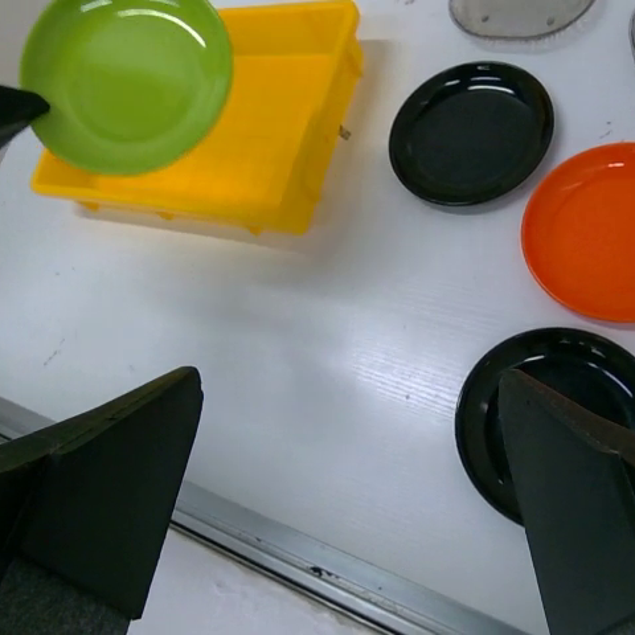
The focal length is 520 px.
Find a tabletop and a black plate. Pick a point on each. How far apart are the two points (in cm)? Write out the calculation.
Tabletop: at (330, 344), depth ≈ 48.0 cm
Black plate: at (601, 379), depth ≈ 38.6 cm
Difference across the image ≈ 21.0 cm
Depth difference = 48.0 − 38.6 = 9.4 cm
Straight-line distance = √(difference across the image² + depth difference²) = √(21.0² + 9.4²) = 23.0 cm
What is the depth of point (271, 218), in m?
0.467
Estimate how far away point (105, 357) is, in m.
0.573
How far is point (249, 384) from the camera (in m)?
0.499
